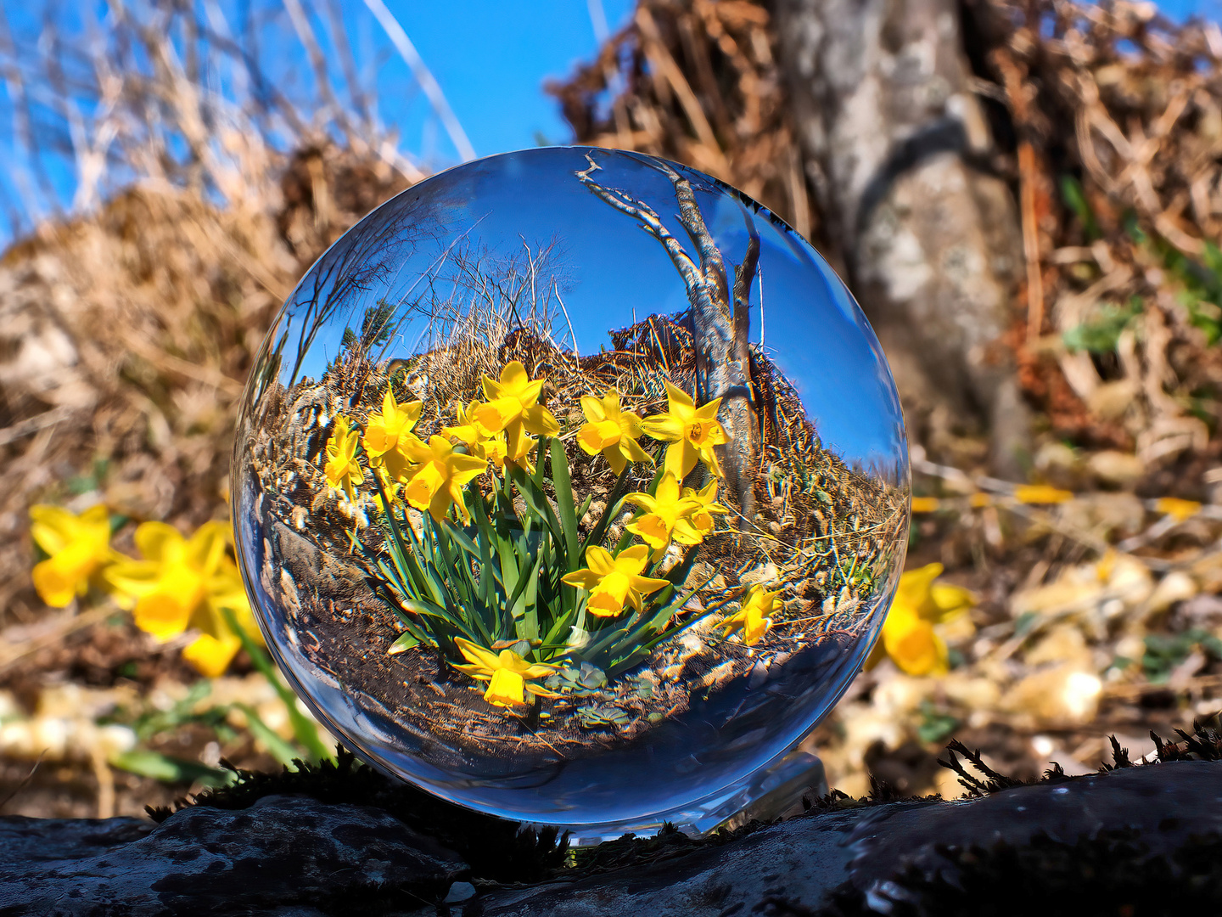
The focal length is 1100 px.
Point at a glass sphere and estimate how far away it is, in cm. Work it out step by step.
Position in the image: (571, 489)
Edges: (414, 186), (732, 802)
Size in the image = √((732 - 414)² + (802 - 186)²) = 693 px
True size ≈ 8.0 cm
Distance = focal length · true size / size in the image = 1100 · 8.0 / 693 = 12.7 cm
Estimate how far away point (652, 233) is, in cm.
12.6
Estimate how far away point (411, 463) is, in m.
0.12
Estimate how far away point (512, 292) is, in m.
0.12
